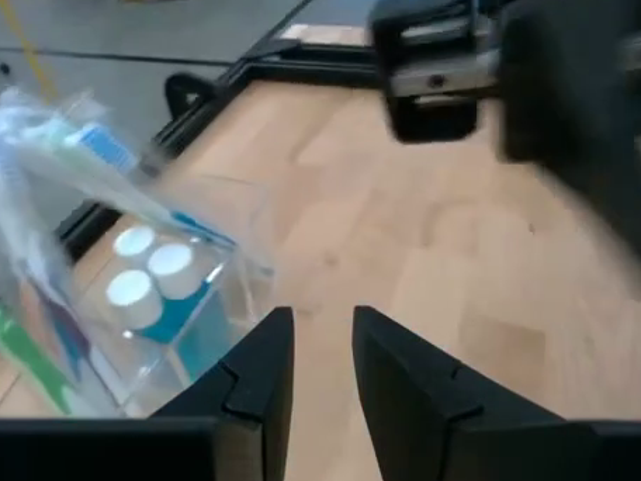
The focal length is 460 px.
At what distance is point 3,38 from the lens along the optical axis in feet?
10.800

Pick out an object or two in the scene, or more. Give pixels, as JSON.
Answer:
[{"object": "clear plastic bag", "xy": [128, 301]}]

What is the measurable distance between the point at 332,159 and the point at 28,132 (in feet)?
0.974

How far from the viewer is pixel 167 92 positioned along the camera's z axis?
53.4 cm

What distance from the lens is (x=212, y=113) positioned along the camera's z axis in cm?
50.4

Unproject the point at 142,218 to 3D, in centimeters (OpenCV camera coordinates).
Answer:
(-9.3, -1.1, 23.1)

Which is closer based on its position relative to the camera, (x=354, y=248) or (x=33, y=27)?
(x=354, y=248)

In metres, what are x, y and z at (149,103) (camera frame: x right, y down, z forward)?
(-0.930, -0.745, 2.393)

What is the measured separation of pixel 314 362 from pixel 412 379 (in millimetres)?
219

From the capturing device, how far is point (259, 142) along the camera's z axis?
0.465 meters

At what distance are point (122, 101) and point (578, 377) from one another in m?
2.646

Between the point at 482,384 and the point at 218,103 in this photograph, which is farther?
the point at 218,103

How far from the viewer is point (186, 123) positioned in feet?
1.579

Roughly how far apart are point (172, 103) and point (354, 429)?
1.439 feet

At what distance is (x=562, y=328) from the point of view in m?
0.290

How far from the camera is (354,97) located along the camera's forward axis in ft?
1.690

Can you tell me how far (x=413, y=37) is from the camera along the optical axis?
0.150 metres

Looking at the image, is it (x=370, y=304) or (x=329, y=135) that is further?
(x=329, y=135)
